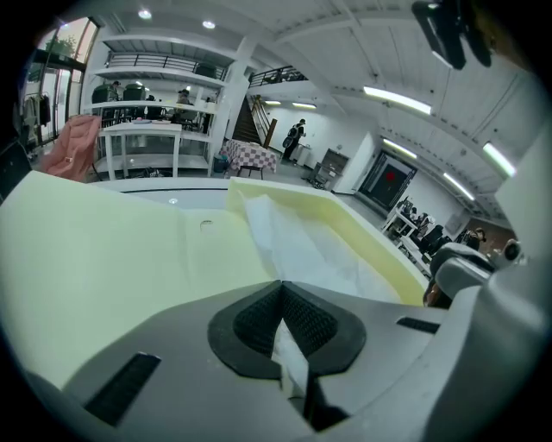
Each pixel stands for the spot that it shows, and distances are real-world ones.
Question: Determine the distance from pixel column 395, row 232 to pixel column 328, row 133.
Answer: 3.84 metres

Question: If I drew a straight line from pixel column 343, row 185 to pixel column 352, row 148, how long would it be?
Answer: 1.30 metres

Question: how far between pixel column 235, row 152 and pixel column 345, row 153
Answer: 3.59 metres

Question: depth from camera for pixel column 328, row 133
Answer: 3.88 metres

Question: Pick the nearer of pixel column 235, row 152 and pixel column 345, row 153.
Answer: pixel column 235, row 152

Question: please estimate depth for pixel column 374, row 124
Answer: 3.00 metres

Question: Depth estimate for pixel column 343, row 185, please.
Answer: 4.28 metres

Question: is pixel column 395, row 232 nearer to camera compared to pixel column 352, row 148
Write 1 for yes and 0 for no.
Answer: 1

